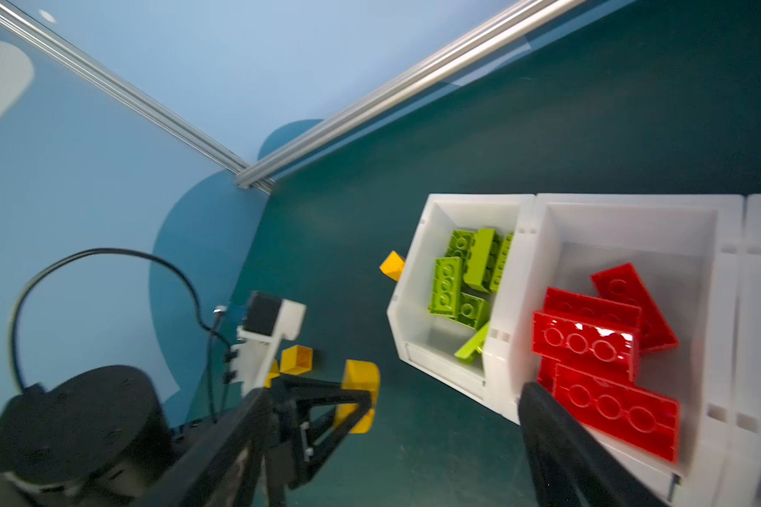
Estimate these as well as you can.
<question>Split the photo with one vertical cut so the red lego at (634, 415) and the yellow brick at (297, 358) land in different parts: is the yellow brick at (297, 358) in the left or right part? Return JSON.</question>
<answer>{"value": "left"}</answer>
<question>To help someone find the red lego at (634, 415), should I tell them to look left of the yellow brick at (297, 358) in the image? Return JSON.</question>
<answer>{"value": "no"}</answer>
